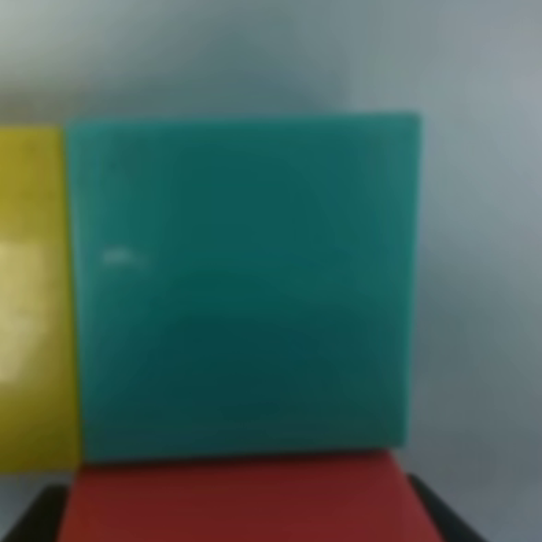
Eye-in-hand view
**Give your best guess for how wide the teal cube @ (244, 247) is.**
4.2 centimeters

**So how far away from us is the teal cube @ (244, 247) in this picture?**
10.4 centimeters

